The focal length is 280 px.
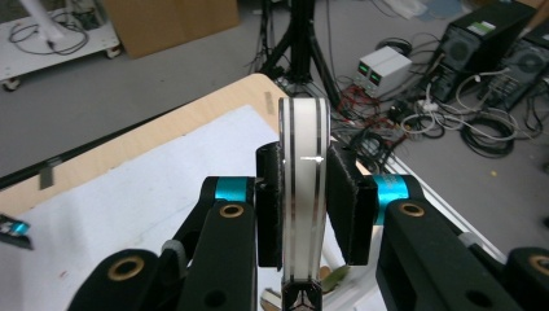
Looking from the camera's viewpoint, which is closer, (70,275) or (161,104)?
(70,275)

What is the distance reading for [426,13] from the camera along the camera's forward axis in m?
1.931

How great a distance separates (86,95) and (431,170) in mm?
1799

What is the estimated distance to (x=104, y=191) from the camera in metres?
0.438

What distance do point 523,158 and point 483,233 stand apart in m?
0.446

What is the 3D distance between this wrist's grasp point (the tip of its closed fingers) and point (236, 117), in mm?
422

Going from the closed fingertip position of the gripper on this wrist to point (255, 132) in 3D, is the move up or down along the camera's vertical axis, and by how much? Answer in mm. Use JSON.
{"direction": "up", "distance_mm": 46}

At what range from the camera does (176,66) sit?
167.2 cm

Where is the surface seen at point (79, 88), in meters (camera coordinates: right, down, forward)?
(-1.105, -0.377, 1.587)

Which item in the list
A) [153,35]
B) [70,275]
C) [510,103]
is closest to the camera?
[70,275]

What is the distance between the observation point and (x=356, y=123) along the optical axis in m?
1.340

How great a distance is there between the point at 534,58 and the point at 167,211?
4.922 ft

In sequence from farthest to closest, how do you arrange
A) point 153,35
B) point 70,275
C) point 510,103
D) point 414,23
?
1. point 414,23
2. point 153,35
3. point 510,103
4. point 70,275

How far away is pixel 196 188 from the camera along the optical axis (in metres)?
0.433

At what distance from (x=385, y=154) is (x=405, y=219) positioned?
1233mm

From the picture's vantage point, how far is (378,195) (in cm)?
7.5

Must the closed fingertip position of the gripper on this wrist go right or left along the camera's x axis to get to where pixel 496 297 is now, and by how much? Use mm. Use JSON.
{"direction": "right", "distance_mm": 26}

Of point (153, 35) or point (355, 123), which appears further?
point (153, 35)

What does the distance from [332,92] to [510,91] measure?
0.798 metres

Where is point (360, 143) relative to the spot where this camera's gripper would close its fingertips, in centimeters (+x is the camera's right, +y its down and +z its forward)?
(37.5, -5.9, 113.8)

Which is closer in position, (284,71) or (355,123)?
(355,123)

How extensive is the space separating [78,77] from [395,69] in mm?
1763

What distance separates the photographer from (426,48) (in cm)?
170.2

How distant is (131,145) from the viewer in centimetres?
51.3

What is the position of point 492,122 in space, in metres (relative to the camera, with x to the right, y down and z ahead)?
(1.012, -0.151, 1.294)

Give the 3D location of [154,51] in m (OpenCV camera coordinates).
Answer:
(-0.750, -0.652, 1.760)

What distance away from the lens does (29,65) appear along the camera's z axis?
158.7cm
